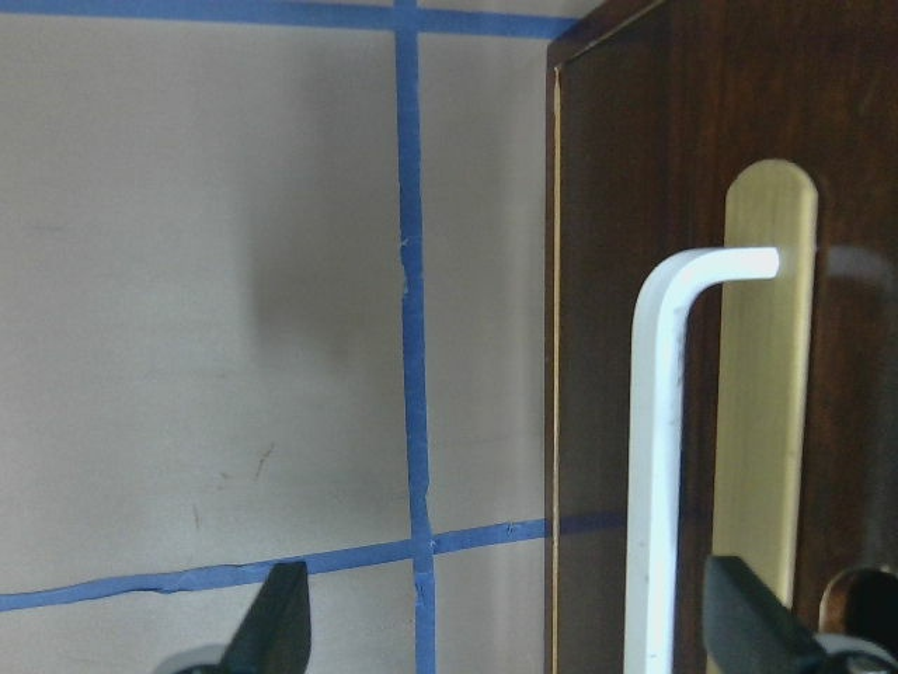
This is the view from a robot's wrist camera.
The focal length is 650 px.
Teleop check: in the wrist view, should I jog up or down to line up with the white handle, and how far? No need to be exact.

Up by 3 inches

which way to nudge the arm for the white handle, left or right

Right

